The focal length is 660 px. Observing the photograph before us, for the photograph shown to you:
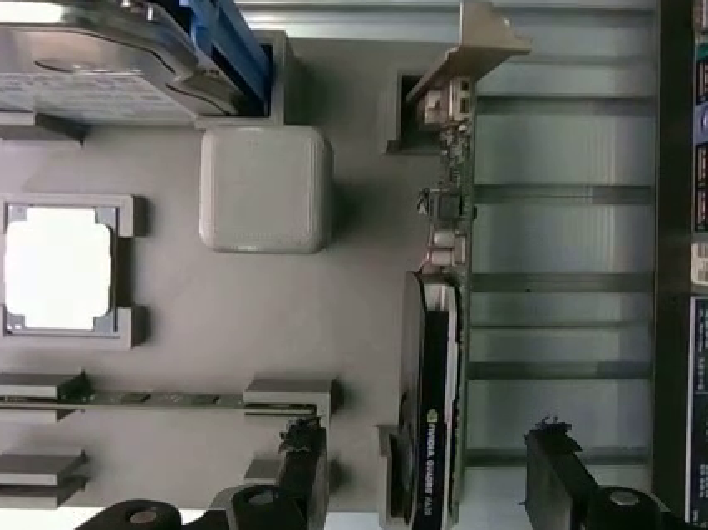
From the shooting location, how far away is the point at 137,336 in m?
0.29

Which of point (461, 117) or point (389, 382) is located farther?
point (389, 382)

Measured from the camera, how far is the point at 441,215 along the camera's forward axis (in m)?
0.22

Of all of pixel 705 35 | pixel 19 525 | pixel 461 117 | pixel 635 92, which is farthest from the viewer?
pixel 19 525

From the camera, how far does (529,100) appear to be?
286 mm

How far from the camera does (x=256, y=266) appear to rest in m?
0.29

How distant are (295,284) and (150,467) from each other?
103 millimetres

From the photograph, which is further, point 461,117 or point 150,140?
point 150,140

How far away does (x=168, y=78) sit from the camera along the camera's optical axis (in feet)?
0.63

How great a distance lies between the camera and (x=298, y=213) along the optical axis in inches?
5.79

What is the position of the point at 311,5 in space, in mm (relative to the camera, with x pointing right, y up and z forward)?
(-19, 115, 289)

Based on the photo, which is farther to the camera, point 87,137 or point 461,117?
point 87,137

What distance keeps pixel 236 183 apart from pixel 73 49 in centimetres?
5.6

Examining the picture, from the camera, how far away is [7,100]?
9.26 inches

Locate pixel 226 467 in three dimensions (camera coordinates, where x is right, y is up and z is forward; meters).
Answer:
(-0.056, -0.089, 0.292)

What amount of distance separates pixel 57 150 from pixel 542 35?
0.22 m

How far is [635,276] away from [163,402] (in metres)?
0.21

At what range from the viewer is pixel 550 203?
288mm

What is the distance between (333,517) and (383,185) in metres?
0.15

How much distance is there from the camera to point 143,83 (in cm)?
19.6

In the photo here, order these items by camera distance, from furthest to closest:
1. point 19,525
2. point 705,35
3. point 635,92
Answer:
1. point 19,525
2. point 635,92
3. point 705,35

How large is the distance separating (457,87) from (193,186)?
0.438ft

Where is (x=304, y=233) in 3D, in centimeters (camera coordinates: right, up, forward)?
(-1.1, 0.7, 14.7)
